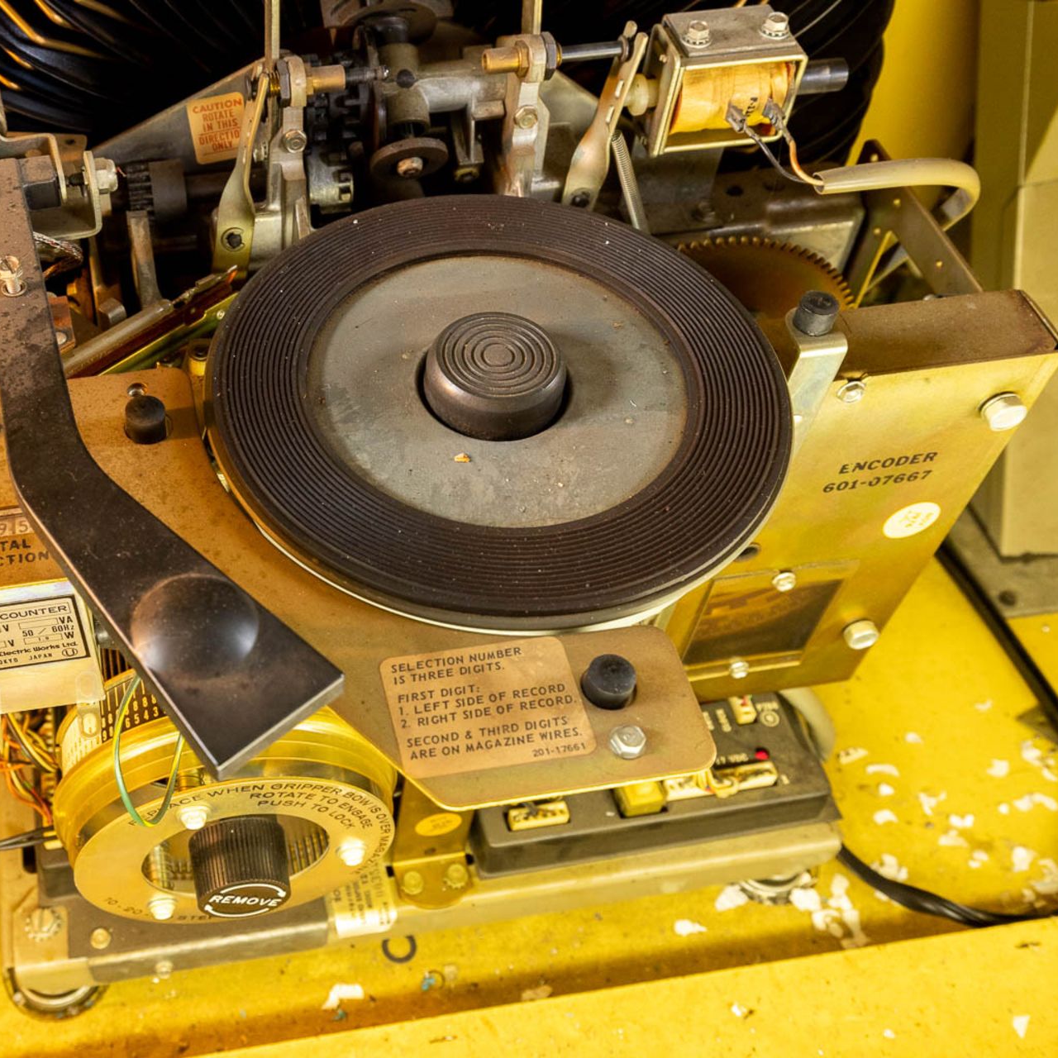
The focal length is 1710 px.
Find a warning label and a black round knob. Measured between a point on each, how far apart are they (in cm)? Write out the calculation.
Warning label: pixel (486, 706), depth ≈ 42.9 cm
Black round knob: pixel (493, 376), depth ≈ 44.4 cm
Offset across the image ≈ 8.4 cm
Depth offset = 44.4 - 42.9 = 1.5 cm
Straight-line distance = sqrt(offset across the image^2 + depth offset^2) = sqrt(8.4^2 + 1.5^2) = 8.5 cm
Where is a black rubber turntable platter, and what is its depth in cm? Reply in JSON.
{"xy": [498, 414], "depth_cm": 44.3}
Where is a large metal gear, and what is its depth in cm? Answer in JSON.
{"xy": [767, 272], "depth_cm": 56.5}
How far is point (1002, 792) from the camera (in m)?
0.664
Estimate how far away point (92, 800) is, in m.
0.485
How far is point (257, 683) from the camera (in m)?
0.358
